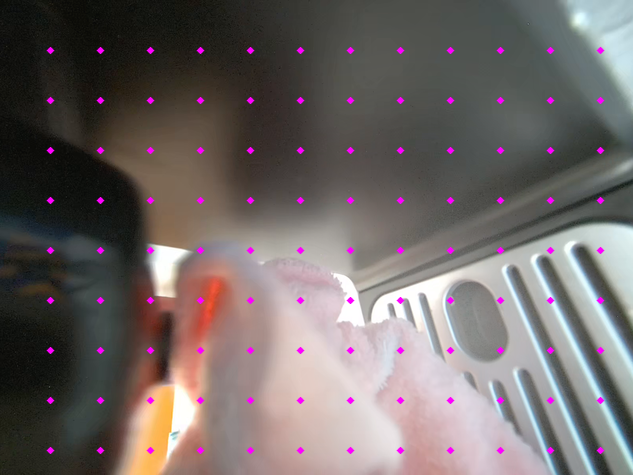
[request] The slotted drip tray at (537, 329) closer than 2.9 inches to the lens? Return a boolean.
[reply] false
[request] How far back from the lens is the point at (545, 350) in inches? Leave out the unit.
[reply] 3.6
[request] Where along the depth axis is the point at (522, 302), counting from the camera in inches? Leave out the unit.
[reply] 3.8
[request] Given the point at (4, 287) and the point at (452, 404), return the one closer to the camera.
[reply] point at (4, 287)
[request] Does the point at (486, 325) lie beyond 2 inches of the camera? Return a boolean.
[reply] true
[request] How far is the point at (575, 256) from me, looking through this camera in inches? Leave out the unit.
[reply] 3.4
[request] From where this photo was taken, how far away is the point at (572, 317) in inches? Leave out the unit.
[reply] 3.4
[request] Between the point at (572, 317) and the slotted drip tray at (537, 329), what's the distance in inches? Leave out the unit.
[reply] 0.4
